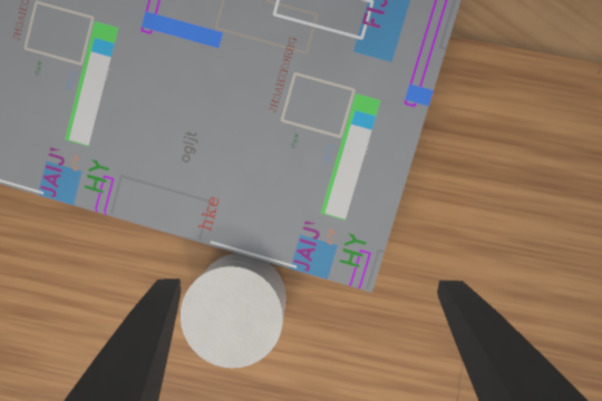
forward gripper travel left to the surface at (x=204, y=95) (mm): 73
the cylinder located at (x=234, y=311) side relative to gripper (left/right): left
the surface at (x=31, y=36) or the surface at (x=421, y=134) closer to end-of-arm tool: surface at (x=421, y=134)
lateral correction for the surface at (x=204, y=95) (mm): 32 to the left
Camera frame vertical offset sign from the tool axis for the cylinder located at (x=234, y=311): down
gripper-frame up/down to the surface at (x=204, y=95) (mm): 27 up
